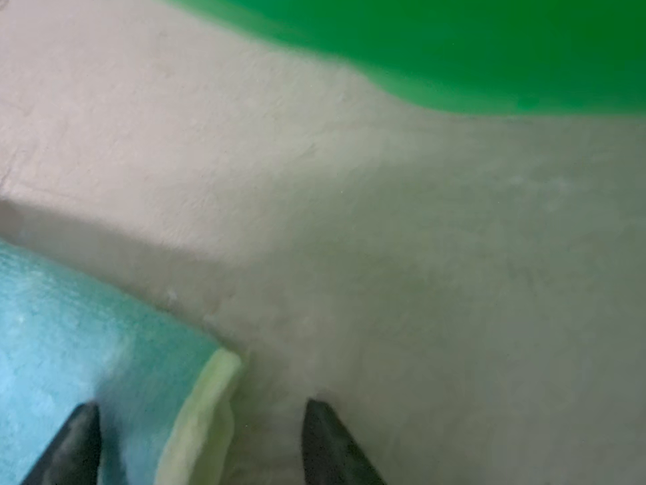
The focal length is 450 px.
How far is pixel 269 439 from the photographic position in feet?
0.36

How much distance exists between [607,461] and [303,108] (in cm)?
8.9

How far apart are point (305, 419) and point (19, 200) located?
10.1cm

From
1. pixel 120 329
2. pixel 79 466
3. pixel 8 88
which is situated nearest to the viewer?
pixel 79 466

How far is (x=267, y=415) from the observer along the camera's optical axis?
11.0cm

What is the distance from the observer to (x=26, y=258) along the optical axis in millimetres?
109

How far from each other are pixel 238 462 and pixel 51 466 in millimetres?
47

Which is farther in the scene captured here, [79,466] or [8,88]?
[8,88]

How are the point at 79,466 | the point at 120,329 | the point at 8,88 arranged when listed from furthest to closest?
the point at 8,88
the point at 120,329
the point at 79,466

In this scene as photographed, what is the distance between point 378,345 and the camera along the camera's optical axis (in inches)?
4.35

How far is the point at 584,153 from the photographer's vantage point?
0.11 meters

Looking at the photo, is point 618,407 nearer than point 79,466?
No

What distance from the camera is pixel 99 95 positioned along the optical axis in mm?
124

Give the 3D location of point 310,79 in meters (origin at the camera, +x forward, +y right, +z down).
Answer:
(0.119, -0.004, -0.040)

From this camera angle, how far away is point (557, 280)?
0.11 metres

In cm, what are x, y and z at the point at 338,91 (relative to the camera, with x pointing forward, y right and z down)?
(11.8, 0.3, -3.7)

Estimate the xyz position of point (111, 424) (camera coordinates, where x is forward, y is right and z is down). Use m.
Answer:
(0.095, -0.046, 0.037)

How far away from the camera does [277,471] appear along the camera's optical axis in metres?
0.11

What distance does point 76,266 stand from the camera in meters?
0.12

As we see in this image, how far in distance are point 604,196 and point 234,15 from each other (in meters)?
0.10

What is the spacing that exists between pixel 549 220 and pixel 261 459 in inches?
3.11

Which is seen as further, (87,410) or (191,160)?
(191,160)
